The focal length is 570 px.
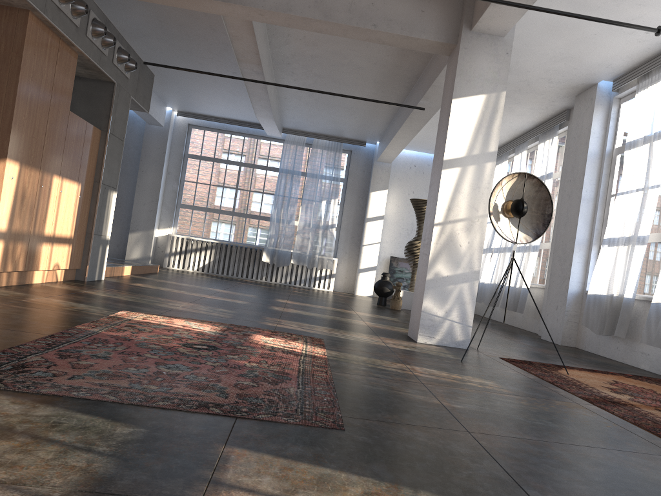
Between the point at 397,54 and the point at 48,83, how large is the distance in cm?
481

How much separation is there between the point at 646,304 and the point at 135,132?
41.2ft

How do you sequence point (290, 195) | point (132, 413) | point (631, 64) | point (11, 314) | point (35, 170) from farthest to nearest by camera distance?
1. point (290, 195)
2. point (631, 64)
3. point (35, 170)
4. point (11, 314)
5. point (132, 413)

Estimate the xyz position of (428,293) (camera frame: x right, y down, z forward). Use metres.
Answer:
(0.80, 0.36, 6.25)

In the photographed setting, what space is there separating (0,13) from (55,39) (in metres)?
0.65

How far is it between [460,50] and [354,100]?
5.23m

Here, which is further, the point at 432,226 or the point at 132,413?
the point at 432,226

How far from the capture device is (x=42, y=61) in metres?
5.88

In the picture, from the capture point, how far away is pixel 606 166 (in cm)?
851

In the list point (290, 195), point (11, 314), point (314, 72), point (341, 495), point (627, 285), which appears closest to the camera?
point (341, 495)

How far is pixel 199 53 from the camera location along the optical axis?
9847mm

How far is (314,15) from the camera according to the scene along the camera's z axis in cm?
630

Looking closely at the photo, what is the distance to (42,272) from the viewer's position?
6726mm

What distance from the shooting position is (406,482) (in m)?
2.00

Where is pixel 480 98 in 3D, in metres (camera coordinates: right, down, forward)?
(1.38, -1.78, 6.30)

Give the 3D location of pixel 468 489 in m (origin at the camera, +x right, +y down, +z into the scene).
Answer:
(0.40, 0.81, 2.02)

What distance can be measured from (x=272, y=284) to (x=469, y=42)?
881 cm

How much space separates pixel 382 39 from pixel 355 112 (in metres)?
5.57

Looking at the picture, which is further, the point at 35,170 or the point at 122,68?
the point at 122,68

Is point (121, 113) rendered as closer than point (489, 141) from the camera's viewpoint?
No

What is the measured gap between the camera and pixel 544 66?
27.0ft

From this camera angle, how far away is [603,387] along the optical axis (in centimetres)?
486

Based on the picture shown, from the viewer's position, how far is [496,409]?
3411mm
